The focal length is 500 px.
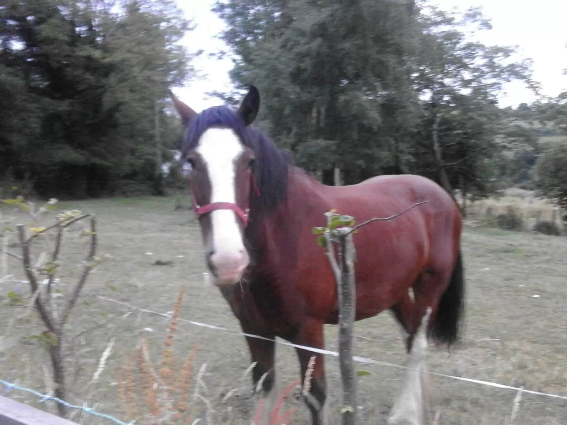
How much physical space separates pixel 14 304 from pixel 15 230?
15.9 inches

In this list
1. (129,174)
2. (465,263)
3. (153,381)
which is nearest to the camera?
(153,381)

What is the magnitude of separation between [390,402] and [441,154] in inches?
658

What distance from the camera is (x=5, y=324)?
433 cm

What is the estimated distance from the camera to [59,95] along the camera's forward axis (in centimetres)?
2179

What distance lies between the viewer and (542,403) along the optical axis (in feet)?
10.5

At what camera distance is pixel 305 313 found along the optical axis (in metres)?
2.50

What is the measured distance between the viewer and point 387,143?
1631cm

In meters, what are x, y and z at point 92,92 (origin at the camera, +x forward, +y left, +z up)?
(21.47, 7.96, 5.03)

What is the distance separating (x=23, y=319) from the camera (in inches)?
85.2

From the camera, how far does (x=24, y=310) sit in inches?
94.3

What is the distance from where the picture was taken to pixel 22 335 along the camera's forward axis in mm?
4285

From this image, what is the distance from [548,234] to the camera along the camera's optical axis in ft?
42.9

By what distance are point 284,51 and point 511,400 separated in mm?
13334

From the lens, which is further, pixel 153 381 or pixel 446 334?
pixel 446 334

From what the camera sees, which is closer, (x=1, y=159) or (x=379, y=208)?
(x=379, y=208)

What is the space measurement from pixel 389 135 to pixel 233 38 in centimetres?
793

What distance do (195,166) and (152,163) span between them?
85.3ft

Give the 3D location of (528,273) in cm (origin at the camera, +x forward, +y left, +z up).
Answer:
(727, -359, -90)

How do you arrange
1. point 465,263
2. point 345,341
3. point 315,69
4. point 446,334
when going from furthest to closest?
point 315,69, point 465,263, point 446,334, point 345,341

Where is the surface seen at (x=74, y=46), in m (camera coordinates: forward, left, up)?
(20.63, 8.38, 6.66)

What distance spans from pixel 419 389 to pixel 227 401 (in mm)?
1248

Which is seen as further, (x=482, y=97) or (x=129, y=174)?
(x=129, y=174)
